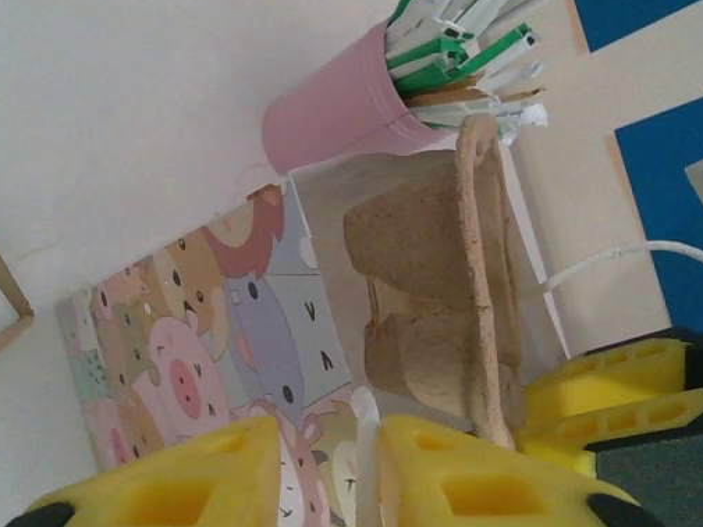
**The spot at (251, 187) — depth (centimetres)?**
About 47.6 cm.

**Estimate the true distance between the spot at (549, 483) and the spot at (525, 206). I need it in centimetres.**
I get 76.4 cm.

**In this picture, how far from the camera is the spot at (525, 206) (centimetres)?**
Depth: 79.1 cm.

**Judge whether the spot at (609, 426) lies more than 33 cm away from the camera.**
No.

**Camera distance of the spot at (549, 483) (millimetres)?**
Roughly 69 mm from the viewpoint.

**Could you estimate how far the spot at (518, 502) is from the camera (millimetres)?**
Estimated at 71 mm.

